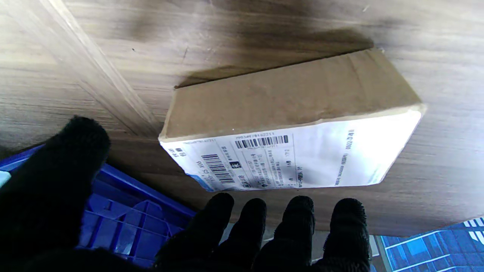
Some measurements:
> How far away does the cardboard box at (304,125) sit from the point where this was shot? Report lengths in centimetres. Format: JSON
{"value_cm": 9.9}
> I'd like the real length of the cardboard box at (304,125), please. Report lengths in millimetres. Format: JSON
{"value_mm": 130}
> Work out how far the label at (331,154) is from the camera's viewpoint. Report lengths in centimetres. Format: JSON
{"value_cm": 11.6}
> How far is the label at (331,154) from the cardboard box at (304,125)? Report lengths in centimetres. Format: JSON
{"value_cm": 3.1}
